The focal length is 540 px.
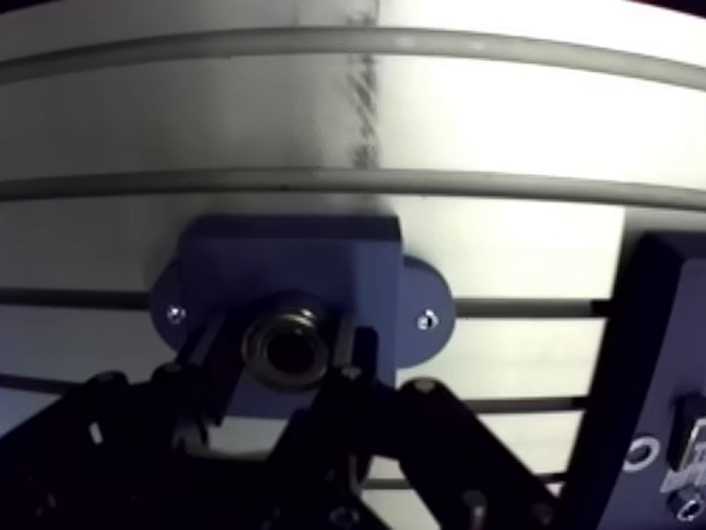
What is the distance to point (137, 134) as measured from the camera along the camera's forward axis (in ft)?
0.60

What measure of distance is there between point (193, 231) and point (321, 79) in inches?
2.65

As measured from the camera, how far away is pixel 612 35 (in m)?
0.16

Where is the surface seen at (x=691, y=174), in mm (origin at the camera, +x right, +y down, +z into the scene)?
(133, -37, 181)

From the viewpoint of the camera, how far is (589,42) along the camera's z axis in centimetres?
16.4

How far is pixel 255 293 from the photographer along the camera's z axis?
0.595 ft

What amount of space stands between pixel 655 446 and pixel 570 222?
13.1cm

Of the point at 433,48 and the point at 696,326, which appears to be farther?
the point at 696,326

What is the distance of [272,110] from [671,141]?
14.9 centimetres

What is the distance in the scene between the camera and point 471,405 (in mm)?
234

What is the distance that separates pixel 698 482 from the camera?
24.3cm

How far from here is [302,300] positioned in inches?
7.01

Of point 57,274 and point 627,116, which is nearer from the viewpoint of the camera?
point 627,116

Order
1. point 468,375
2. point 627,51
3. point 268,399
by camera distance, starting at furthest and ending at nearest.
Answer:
point 468,375 > point 268,399 > point 627,51

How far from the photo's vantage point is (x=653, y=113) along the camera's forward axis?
0.17m

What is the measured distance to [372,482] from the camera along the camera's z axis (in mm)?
252

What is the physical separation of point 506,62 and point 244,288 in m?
0.12

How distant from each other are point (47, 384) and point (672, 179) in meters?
0.30

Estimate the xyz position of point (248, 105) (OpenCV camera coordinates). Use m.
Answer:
(-0.036, -0.055, 0.179)

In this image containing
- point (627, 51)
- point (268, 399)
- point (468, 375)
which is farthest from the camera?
point (468, 375)

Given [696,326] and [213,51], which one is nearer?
[213,51]

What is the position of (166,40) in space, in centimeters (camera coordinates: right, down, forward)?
(-6.8, -8.1, 17.5)
